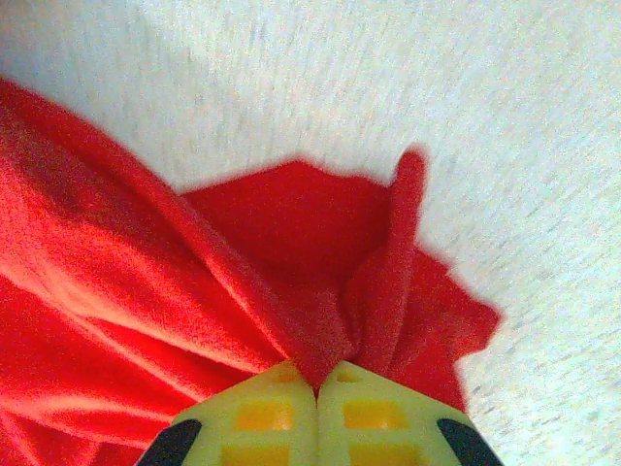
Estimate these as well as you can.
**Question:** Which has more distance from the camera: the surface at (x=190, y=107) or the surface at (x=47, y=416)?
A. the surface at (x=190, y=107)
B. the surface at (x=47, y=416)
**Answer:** A.

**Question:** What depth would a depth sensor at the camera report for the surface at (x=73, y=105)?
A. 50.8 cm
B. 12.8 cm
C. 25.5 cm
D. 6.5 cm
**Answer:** C.

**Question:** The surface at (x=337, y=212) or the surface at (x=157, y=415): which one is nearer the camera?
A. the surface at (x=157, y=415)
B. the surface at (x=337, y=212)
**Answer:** A.

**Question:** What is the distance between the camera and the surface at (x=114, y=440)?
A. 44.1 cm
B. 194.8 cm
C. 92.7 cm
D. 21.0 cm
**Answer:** D.

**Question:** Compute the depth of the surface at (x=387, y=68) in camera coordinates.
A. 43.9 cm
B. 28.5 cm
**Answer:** B.

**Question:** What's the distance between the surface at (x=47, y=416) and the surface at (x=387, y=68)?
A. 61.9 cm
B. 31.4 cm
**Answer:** B.

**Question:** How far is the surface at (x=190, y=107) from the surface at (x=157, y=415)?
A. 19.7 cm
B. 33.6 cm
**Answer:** A.

